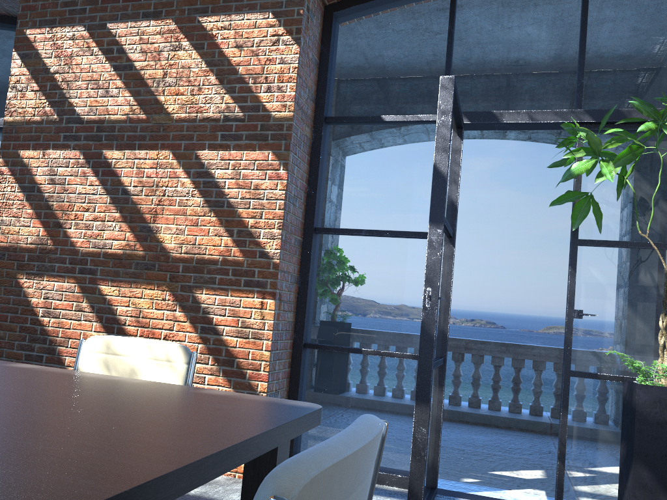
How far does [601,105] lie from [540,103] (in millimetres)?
376

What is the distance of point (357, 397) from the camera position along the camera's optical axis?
13.1 ft

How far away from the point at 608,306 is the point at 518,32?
6.35ft

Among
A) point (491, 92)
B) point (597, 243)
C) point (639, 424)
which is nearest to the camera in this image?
point (639, 424)

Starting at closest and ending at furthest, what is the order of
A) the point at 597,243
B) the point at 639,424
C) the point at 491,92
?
the point at 639,424, the point at 597,243, the point at 491,92

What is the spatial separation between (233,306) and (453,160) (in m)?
1.72

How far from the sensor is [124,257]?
409 cm

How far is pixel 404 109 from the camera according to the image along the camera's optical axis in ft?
13.5

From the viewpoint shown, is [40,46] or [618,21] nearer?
[618,21]

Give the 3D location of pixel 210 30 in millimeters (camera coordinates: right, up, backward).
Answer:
(-864, 1710, -4063)

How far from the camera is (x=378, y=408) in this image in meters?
3.95

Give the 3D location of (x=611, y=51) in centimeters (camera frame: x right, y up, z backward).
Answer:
(181, 144, -375)

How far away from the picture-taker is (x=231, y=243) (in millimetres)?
3859

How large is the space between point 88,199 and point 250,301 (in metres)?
1.50

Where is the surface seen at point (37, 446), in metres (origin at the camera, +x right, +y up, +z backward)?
(-0.53, -0.31, -1.03)

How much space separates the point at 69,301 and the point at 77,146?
45.4 inches

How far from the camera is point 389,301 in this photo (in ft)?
13.1

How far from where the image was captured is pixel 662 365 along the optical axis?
2.77 metres

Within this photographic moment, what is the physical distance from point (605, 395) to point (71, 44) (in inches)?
178

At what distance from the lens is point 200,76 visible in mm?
4050

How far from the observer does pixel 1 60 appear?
522cm

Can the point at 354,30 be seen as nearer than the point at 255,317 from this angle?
No

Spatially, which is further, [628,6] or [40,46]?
[40,46]
